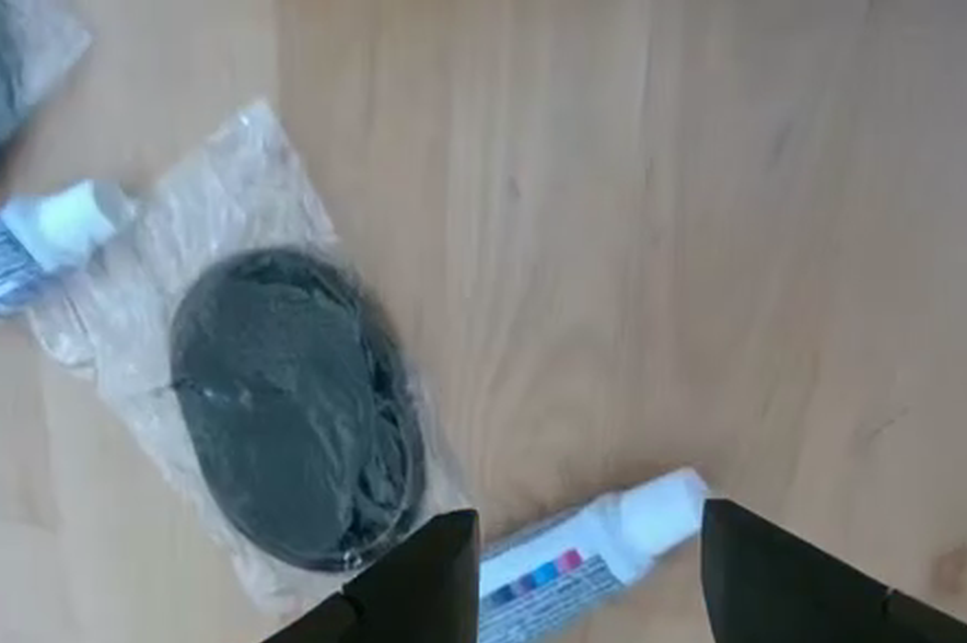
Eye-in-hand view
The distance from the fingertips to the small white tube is 83 millimetres.
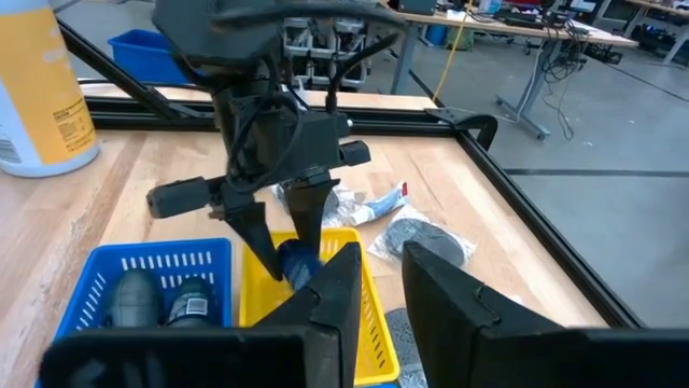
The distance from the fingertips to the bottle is 174 millimetres.
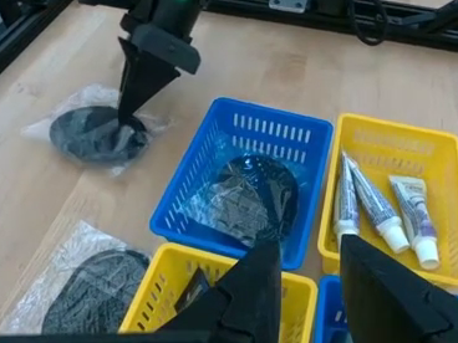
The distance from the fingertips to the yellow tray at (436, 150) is 303 millimetres.
